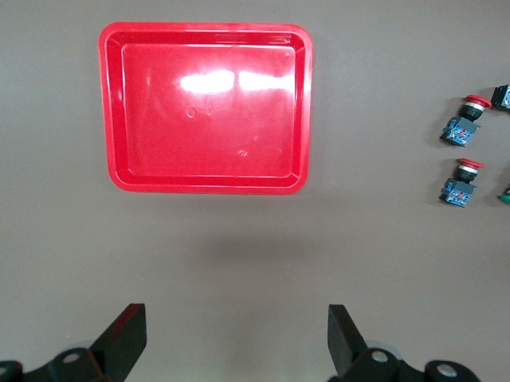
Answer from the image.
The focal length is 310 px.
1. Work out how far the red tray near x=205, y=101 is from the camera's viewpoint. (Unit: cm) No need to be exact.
51 cm.
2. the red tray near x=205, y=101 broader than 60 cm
No.
